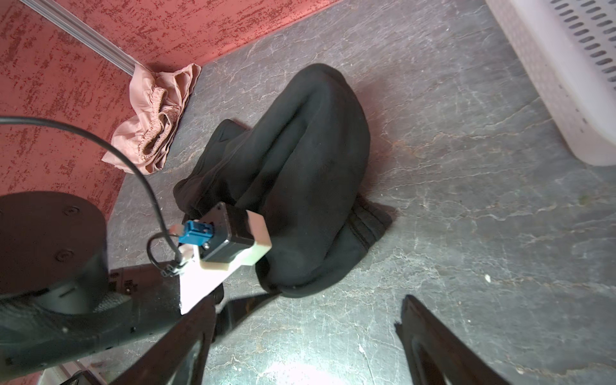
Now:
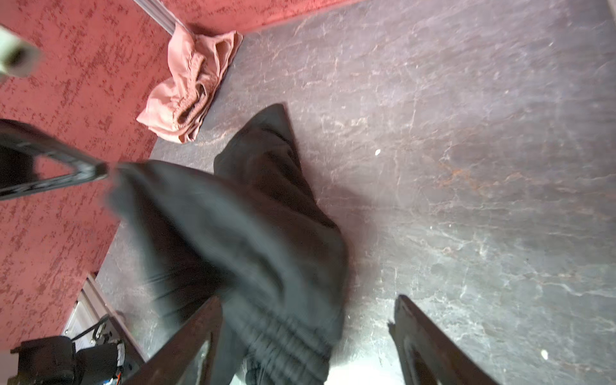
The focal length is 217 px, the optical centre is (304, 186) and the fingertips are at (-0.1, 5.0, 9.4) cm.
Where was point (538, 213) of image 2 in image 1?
[462, 161]
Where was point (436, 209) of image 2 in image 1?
[383, 178]
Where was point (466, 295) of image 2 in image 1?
[419, 245]
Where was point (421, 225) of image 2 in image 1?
[373, 195]
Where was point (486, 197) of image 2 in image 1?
[421, 158]
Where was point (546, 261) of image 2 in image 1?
[474, 199]
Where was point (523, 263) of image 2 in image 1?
[458, 205]
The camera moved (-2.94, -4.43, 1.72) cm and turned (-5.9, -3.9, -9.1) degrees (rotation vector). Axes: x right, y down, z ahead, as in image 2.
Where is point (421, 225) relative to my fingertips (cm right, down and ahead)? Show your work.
Same point in image 1: (373, 195)
Lens distortion: small
Corrected for the turn = (373, 195) rotated by (5.9, 3.9, 9.1) degrees = (389, 185)
Parallax in y = 185 − 225 = -40 px
Pixels from centre = 185 − 186 = -1 px
Depth = (focal length × move down − pixels from centre × move ahead) ÷ parallax = (217 × (-4.43) − (-1) × 1.72) ÷ (-40) = (-961.31 − (-1.72)) ÷ (-40) = -959.59 ÷ (-40) = 24.0 cm
Right of the camera ≈ 13.0 cm
Down from the camera ≈ 4.1 cm
Offset = (right, down, depth) − fingertips = (13.0, 4.1, 24.0) − (-0.1, 5.0, 9.4) = (13.1, -0.9, 14.6) cm
Between the fingers? no
